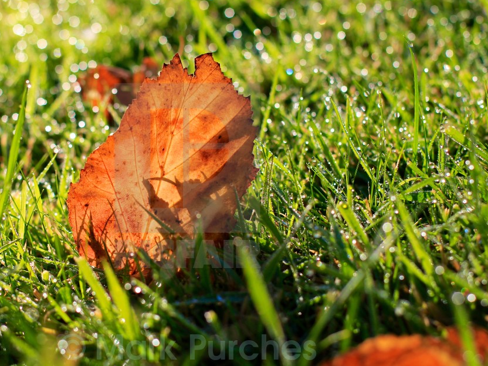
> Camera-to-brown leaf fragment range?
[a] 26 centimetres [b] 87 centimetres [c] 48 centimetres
a
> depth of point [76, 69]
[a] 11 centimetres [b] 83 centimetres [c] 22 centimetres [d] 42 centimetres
d
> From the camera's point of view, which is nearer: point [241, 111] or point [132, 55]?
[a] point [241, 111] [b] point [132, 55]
a
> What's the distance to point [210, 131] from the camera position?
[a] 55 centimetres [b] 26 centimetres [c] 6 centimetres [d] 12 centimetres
b
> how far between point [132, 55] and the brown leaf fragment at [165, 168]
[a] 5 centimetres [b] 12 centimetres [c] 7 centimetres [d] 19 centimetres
d
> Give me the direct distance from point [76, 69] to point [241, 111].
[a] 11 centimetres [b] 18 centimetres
b
